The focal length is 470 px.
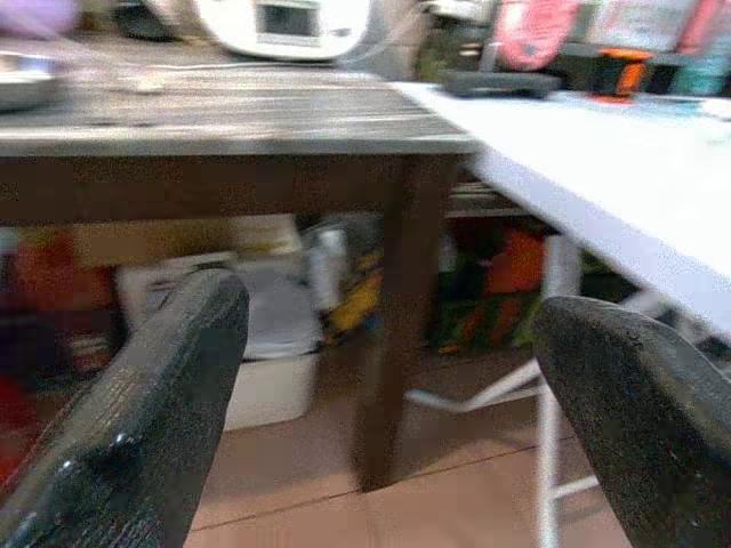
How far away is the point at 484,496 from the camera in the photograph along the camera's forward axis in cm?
93.6

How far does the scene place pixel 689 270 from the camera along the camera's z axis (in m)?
0.318

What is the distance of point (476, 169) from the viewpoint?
1.773ft

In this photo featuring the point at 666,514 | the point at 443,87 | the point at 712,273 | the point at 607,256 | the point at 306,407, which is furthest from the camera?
the point at 306,407

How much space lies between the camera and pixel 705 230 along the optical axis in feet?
1.200

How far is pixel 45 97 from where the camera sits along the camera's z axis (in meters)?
0.441

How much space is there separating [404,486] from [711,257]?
781mm

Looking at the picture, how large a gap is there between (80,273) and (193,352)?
3.551 ft

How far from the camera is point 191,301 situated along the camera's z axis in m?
0.082

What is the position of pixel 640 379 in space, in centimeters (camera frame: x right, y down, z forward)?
(4.2, 1.6, 7.1)

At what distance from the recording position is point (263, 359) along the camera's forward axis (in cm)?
91.0

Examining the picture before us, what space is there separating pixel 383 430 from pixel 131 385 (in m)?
0.814

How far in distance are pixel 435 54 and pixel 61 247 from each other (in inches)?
35.43

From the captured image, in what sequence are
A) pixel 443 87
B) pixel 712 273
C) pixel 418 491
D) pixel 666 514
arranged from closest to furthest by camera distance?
1. pixel 666 514
2. pixel 712 273
3. pixel 443 87
4. pixel 418 491

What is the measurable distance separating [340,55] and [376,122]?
0.342 meters

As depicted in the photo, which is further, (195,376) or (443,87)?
(443,87)

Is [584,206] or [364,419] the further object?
[364,419]

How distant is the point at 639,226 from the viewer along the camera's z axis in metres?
0.359

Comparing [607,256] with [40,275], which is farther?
[40,275]

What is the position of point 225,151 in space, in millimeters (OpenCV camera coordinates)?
(-138, -116, 442)

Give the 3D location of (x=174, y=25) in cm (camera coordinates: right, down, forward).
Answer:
(-39.6, -50.0, 93.1)

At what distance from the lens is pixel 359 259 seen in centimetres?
105.0

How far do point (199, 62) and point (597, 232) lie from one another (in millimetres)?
679
